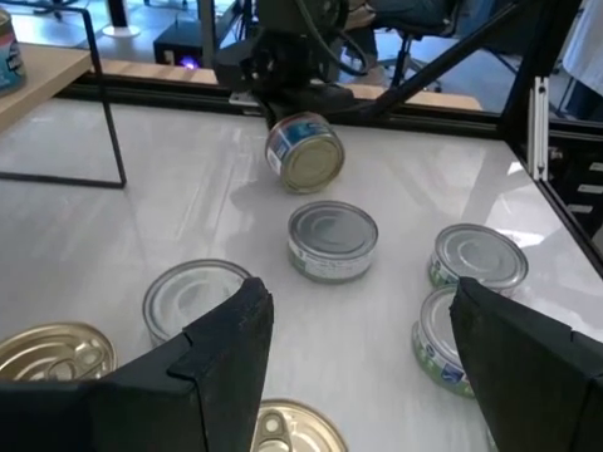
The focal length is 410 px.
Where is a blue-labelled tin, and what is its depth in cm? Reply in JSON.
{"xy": [305, 152], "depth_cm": 43.4}
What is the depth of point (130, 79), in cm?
65.6
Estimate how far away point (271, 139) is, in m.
0.44
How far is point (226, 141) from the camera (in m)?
0.56
